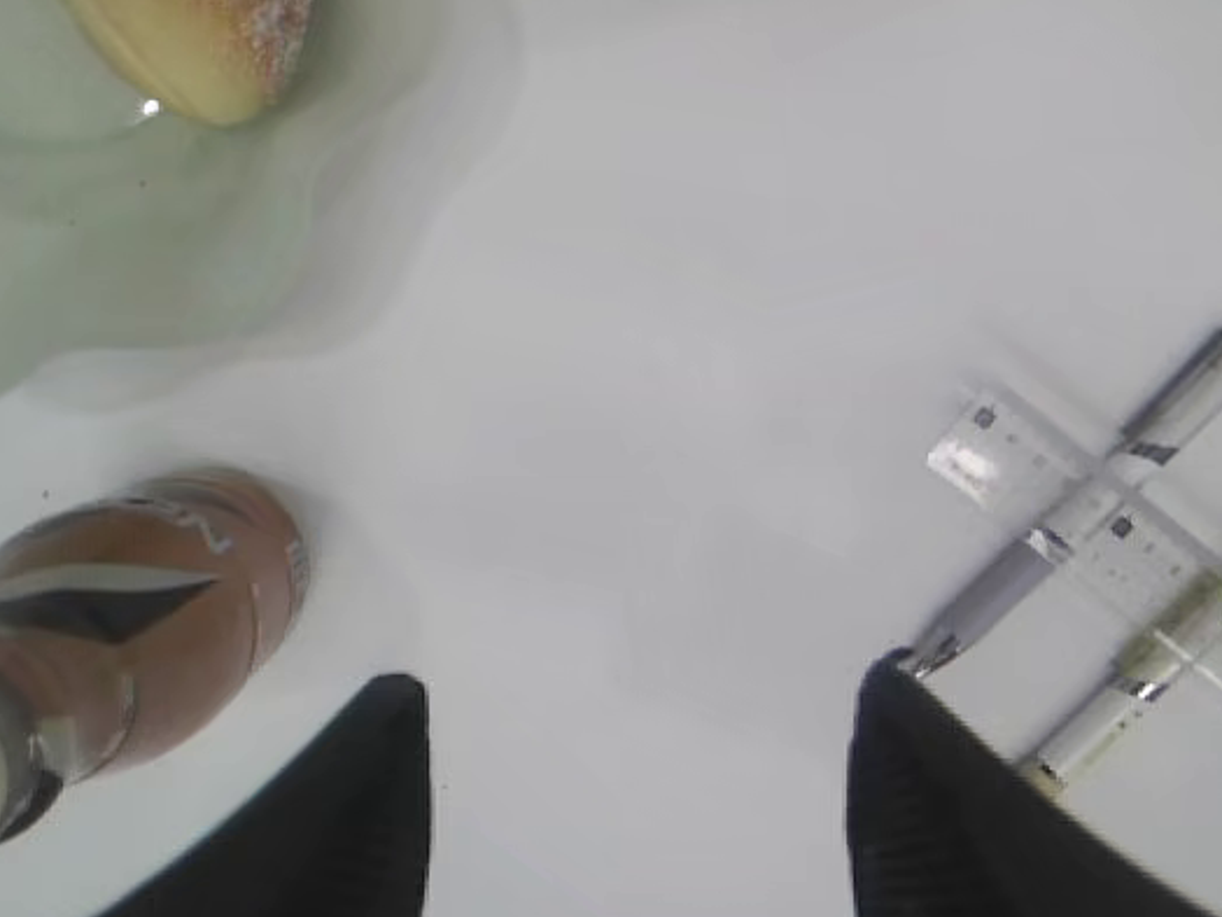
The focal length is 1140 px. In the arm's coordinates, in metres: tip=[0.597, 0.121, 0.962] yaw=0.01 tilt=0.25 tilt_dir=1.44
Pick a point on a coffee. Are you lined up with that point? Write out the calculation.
Coffee: at (106, 656)
Going straight down, the gripper lands at: (607, 483)
Error right in the image ≈ -0.093 m
Error up in the image ≈ -0.017 m
Image right, in the arm's axes = (cos(yaw), sin(yaw)) = (cos(0.01), sin(0.01)) = (1.000, 0.010)
Image up, in the arm's axes = (-sin(yaw), cos(yaw)) = (-0.010, 1.000)
Move = error right × image right + error up × image up = -0.093 × (1.000, 0.010) + (-0.017) × (-0.010, 1.000) = (-0.093, -0.018) m
Goal = tip + move = (0.597, 0.121) + (-0.093, -0.018) = (0.504, 0.103) m
Distance to move = √((-0.093)² + (-0.018)²) = 0.095 m
Lined up (within 0.02 m)? 0.095 ≥ 0.02, so no
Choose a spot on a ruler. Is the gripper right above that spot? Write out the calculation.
Ruler: at (1183, 631)
Going straight down, the gripper lands at: (607, 483)
Error right in the image ≈ 0.163 m
Error up in the image ≈ -0.041 m
Image right, in the arm's axes = (cos(yaw), sin(yaw)) = (cos(0.01), sin(0.01)) = (1.000, 0.010)
Image up, in the arm's axes = (-sin(yaw), cos(yaw)) = (-0.010, 1.000)
Move = error right × image right + error up × image up = 0.163 × (1.000, 0.010) + (-0.041) × (-0.010, 1.000) = (0.163, -0.039) m
Goal = tip + move = (0.597, 0.121) + (0.163, -0.039) = (0.760, 0.082) m
Distance to move = √(0.163² + (-0.039)²) = 0.168 m
Lined up (within 0.02 m)? 0.168 ≥ 0.02, so no
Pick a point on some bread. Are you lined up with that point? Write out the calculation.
Bread: at (190, 10)
Going straight down, the gripper lands at: (607, 483)
Error right in the image ≈ -0.090 m
Error up in the image ≈ 0.108 m
Image right, in the arm's axes = (cos(yaw), sin(yaw)) = (cos(0.01), sin(0.01)) = (1.000, 0.010)
Image up, in the arm's axes = (-sin(yaw), cos(yaw)) = (-0.010, 1.000)
Move = error right × image right + error up × image up = -0.090 × (1.000, 0.010) + 0.108 × (-0.010, 1.000) = (-0.091, 0.107) m
Goal = tip + move = (0.597, 0.121) + (-0.091, 0.107) = (0.506, 0.228) m
Distance to move = √((-0.091)² + 0.107²) = 0.140 m
Lined up (within 0.02 m)? 0.140 ≥ 0.02, so no
